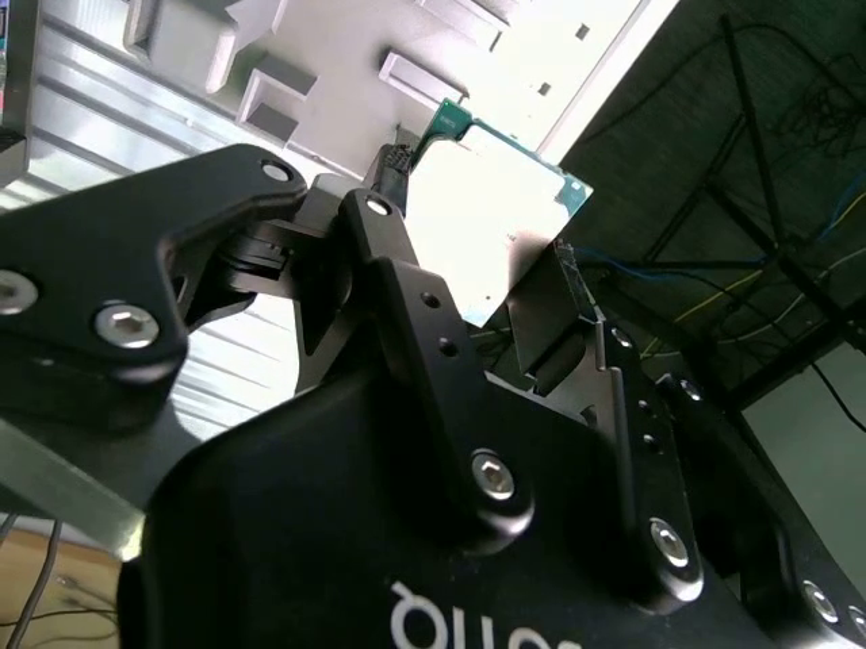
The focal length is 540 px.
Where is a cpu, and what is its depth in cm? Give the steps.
Location: (514, 203)
Edge pixels: (411, 167), (532, 258)
Apparent span = sqrt((532 - 411)^2 + (258 - 167)^2) = 151 px
Actual span: about 4.3 cm
Depth = focal length * actual span / apparent span = 540 * 4.3 / 151 = 15.4 cm
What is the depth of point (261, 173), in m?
0.104
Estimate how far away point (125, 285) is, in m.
0.067
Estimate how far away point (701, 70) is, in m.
1.108
